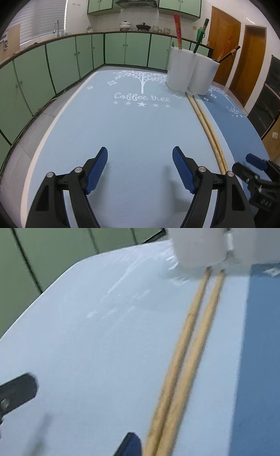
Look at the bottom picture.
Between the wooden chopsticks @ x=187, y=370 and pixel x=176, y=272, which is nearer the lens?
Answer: wooden chopsticks @ x=187, y=370
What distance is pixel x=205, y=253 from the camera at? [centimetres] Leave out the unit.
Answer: 30
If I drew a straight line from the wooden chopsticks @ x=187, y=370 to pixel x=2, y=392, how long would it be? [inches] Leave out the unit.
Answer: 5
